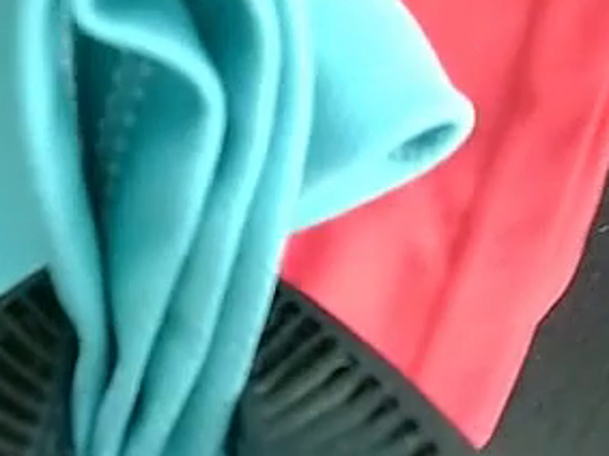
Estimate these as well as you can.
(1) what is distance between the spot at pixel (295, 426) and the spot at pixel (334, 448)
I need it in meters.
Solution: ~0.004 m
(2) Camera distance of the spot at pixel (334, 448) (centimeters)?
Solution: ~9.6 cm
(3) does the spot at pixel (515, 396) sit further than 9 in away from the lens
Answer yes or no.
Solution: yes
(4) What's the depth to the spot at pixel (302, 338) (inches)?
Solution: ~4.3 in
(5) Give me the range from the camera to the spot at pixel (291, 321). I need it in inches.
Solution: ~4.4 in
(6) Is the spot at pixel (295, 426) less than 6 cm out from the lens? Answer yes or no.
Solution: no
